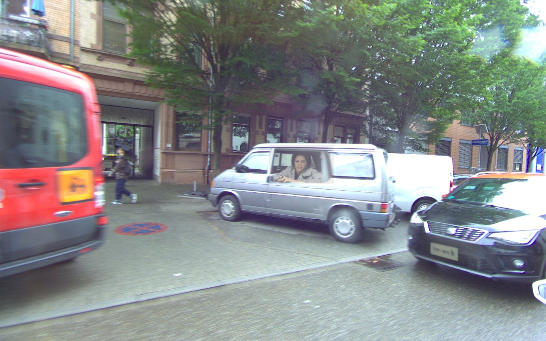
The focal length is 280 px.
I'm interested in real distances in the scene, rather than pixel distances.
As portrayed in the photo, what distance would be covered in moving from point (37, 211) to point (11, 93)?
1144mm

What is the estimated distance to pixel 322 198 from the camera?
585 cm

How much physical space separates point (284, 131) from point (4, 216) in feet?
45.4

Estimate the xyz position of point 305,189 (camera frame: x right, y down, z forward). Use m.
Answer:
(0.66, 0.35, 6.03)

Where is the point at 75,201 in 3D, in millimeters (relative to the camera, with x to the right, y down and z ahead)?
(-2266, 309, 3178)

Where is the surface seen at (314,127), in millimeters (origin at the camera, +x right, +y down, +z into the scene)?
(2388, -2629, 16939)

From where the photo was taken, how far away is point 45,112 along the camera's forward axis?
3.01 metres

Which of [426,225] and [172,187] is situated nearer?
[426,225]

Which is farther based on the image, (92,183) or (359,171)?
(359,171)

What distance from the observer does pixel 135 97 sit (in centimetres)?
1260

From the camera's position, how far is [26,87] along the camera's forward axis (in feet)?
9.31

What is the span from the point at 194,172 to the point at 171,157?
4.06 ft

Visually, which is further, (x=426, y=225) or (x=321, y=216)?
(x=321, y=216)

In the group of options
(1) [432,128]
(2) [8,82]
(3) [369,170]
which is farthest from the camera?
(1) [432,128]

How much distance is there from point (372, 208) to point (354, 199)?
0.36 m

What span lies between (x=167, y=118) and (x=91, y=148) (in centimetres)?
1012

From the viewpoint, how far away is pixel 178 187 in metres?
11.4

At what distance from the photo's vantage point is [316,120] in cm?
1695

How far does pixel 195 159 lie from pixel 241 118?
447cm

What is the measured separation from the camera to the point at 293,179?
20.2 feet

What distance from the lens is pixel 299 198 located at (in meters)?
6.10

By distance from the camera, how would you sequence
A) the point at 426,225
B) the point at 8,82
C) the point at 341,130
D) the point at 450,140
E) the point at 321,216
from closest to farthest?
the point at 8,82 < the point at 426,225 < the point at 321,216 < the point at 341,130 < the point at 450,140

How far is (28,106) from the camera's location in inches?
112
